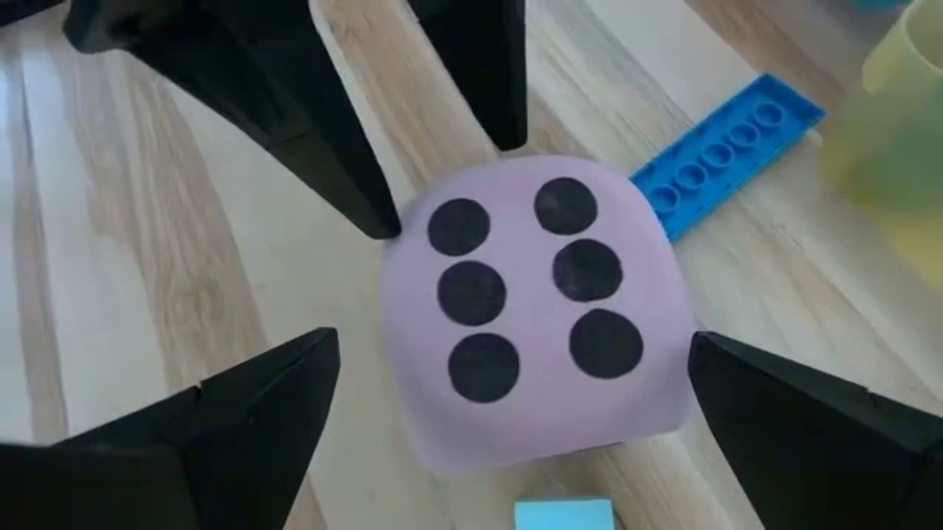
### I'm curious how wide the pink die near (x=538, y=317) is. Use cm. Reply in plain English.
In reality, the pink die near (x=538, y=317) is 7.5 centimeters wide.

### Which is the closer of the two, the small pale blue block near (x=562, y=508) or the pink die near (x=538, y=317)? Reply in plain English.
Between the small pale blue block near (x=562, y=508) and the pink die near (x=538, y=317), the one that comes first in depth is the pink die.

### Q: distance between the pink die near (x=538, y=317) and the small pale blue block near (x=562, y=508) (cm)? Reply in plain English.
The real-world distance between the pink die near (x=538, y=317) and the small pale blue block near (x=562, y=508) is approximately 8.0 centimeters.

